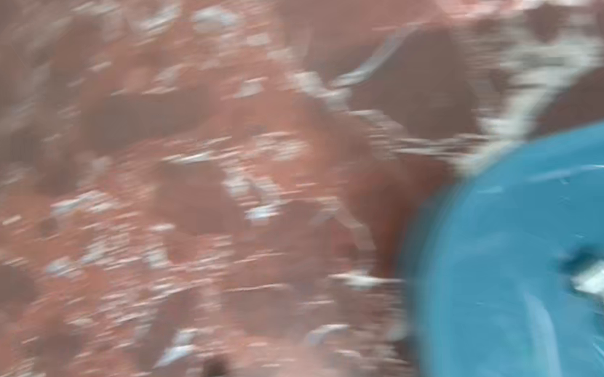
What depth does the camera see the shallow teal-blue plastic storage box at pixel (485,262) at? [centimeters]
I'd say 21.8 centimeters.

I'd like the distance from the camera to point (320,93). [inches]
Point (320,93) sits about 8.3 inches away.

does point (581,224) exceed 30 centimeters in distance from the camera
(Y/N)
N.

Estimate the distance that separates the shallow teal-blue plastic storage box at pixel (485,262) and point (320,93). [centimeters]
I get 10.1 centimeters.

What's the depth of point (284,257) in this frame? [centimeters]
20.9 centimeters, roughly.

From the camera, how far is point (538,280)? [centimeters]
22.2 centimeters.

